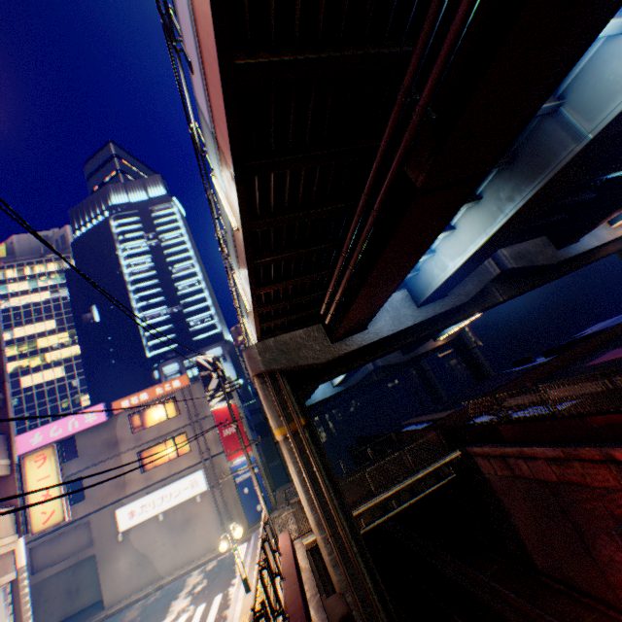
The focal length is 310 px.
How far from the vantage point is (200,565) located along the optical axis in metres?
20.1

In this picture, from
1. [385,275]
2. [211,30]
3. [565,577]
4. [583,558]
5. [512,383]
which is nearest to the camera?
[211,30]

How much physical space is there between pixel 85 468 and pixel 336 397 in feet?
91.6

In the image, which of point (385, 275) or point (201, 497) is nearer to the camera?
point (385, 275)

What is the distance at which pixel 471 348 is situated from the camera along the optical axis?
46562 millimetres

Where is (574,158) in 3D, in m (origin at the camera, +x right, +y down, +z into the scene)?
(7.28, -4.20, 8.58)

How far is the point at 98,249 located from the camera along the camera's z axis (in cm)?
6056

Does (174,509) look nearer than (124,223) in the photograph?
Yes

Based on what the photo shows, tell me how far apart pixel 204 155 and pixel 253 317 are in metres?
6.39

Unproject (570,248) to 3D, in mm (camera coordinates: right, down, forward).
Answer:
(17138, -4148, 20578)

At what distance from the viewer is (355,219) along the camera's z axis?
859 cm

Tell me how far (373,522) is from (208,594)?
28.9ft

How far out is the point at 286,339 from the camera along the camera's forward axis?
15.8 metres

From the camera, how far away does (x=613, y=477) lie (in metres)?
9.88

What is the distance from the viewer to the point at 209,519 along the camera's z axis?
73.7 feet

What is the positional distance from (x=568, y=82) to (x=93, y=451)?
32.0 m

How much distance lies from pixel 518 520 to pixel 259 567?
1423cm

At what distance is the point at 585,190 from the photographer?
17.2 m

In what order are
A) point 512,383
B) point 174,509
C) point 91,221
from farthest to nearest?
1. point 91,221
2. point 512,383
3. point 174,509

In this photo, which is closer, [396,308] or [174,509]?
[396,308]

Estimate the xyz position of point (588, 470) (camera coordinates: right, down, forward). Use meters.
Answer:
(9.47, 5.45, 10.61)

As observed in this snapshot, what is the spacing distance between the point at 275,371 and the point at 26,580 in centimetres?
1316

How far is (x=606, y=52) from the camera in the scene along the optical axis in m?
7.13
